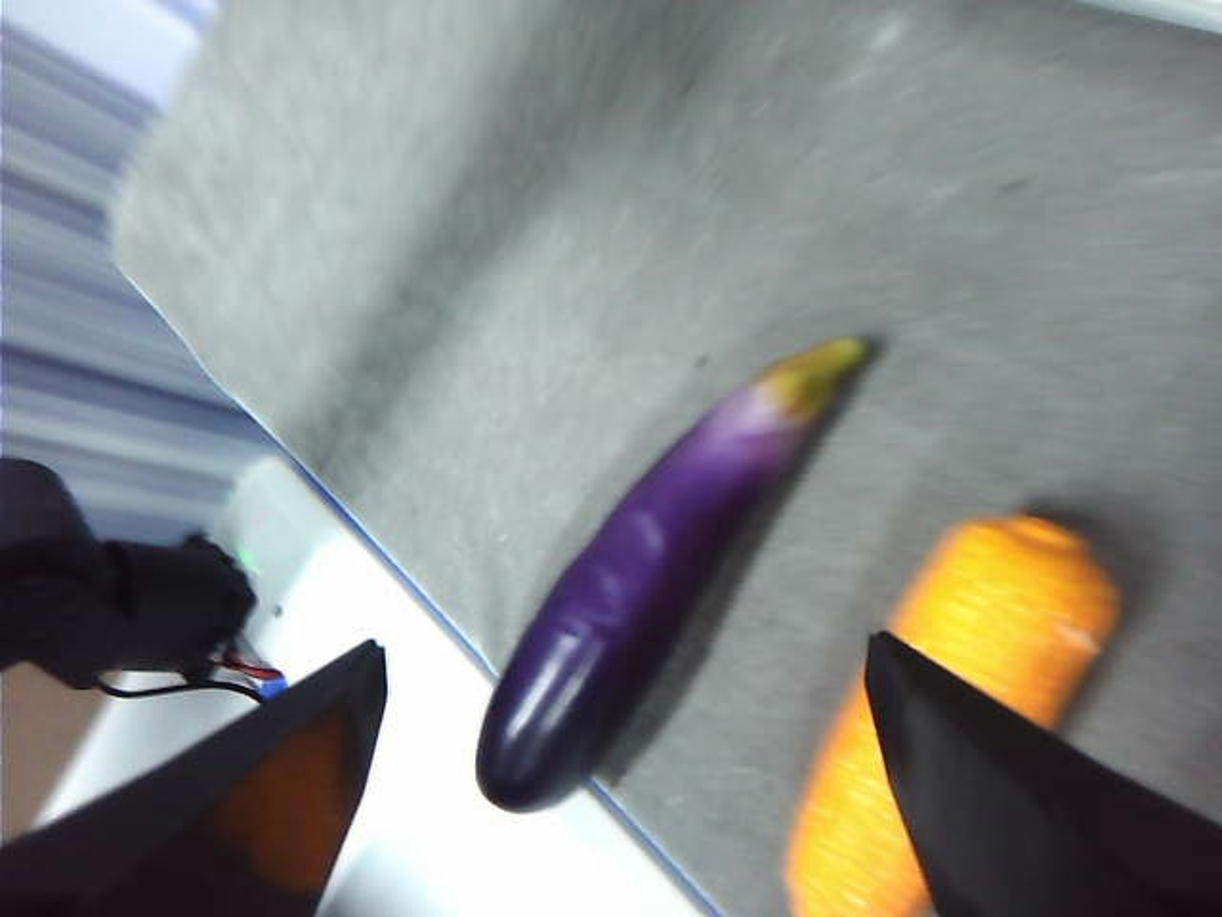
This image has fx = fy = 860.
With the camera at the origin and axes x right, y down, z forward, what are the coordinates of the corn cob in centimetres? -> 9.9, 4.3, 22.5
Estimate the offset from the camera to the eggplant in centimetres, expressed along x right, y down, z forward. -> 0.8, 4.3, 28.6
